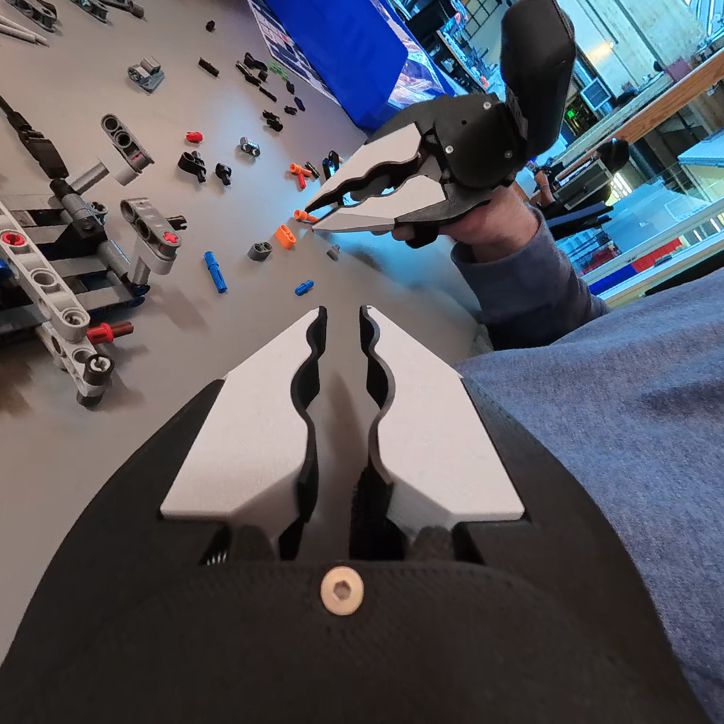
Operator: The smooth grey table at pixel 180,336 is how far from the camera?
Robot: 157 millimeters.
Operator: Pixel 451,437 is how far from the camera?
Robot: 79 millimeters.
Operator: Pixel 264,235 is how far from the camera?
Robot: 232 millimeters.
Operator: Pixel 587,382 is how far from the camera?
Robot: 207 millimeters.
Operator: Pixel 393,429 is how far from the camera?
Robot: 80 millimeters.
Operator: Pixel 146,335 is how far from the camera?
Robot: 147 millimeters.
